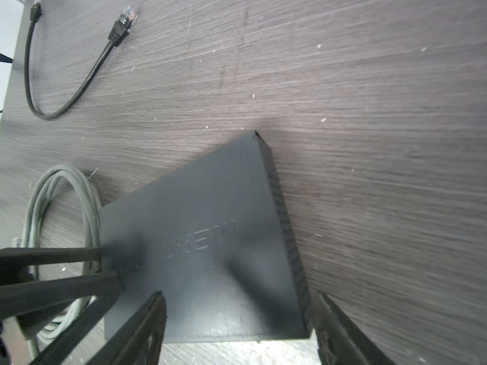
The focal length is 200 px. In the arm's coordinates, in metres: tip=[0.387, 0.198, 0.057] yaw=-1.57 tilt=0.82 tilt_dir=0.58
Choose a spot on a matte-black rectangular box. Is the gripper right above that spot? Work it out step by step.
Matte-black rectangular box: at (197, 237)
Going straight down, the gripper lands at: (251, 291)
Offset right in the image: about -0.037 m
Offset up in the image: about 0.025 m
Image right, in the arm's axes = (cos(yaw), sin(yaw)) = (cos(-1.57), sin(-1.57)) = (0.001, -1.000)
Image up, in the arm's axes = (-sin(yaw), cos(yaw)) = (1.000, 0.001)
Move = offset right * image right + offset up * image up = -0.037 * (0.001, -1.000) + 0.025 * (1.000, 0.001) = (0.025, 0.037) m
New position = tip + move = (0.387, 0.198) + (0.025, 0.037) = (0.412, 0.235) m
Length of the move = sqrt(0.025^2 + 0.037^2) = 0.045 m
Lined up (within 0.02 m)? 0.045 >= 0.02, so no
